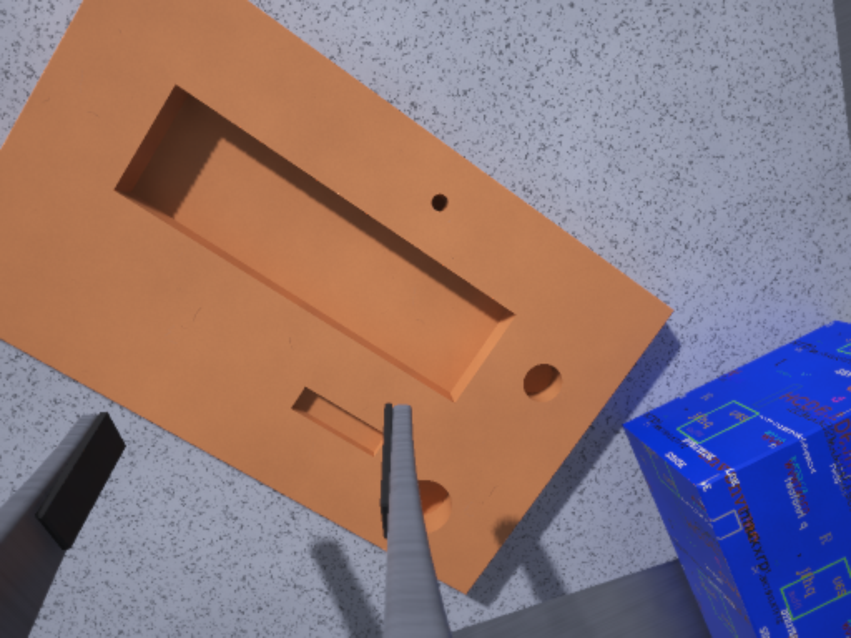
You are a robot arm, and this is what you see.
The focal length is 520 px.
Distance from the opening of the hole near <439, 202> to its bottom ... 1.0 cm
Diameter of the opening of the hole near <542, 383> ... 1.4 cm
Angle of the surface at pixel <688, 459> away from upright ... 0 degrees
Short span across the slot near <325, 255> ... 3.6 cm
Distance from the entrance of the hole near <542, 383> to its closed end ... 1.0 cm
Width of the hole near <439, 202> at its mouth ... 0.5 cm
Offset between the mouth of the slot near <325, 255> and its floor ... 1.1 cm
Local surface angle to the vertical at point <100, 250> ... 90 degrees
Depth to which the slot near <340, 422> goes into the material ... 0.4 cm
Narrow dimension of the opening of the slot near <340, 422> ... 0.9 cm
